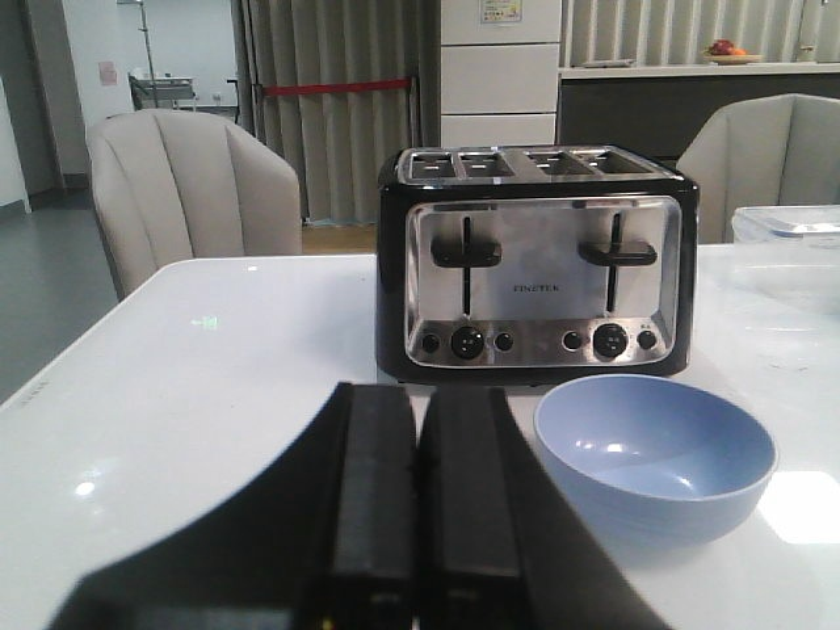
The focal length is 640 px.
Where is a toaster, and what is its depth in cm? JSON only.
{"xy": [534, 265], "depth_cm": 50.6}
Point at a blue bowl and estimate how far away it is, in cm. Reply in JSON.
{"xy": [654, 458], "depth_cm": 42.9}
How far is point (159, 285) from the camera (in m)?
0.82
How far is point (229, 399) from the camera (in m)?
0.54
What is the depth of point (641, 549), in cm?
36.7
